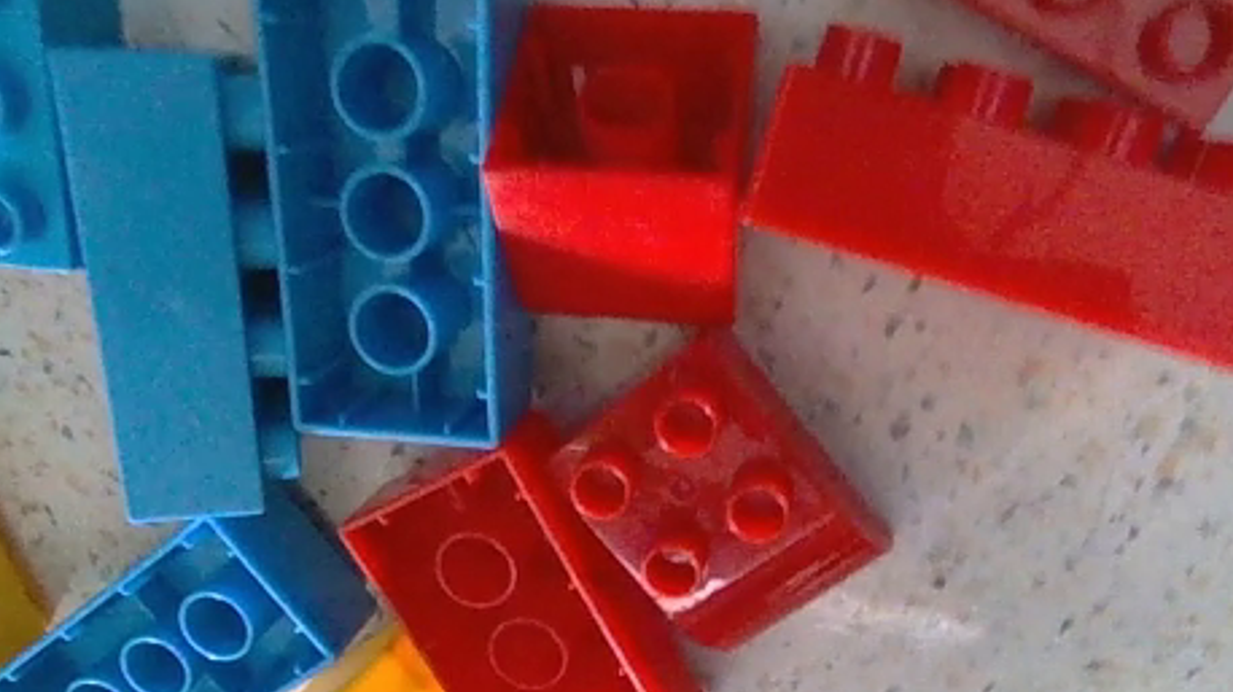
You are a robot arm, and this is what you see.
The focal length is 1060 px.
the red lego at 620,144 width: 1.3 in.
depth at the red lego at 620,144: 5.3 in.
